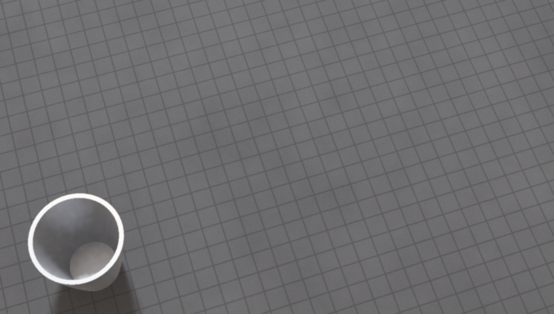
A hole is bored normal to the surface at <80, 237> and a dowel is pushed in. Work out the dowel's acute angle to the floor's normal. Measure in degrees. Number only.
79

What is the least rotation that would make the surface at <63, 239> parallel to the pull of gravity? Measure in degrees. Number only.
10

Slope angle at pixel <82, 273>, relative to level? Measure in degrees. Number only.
0

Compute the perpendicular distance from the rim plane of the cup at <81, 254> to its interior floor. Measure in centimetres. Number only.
5.0

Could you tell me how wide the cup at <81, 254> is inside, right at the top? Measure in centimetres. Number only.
4.3

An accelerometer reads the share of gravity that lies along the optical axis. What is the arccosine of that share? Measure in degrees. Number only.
23

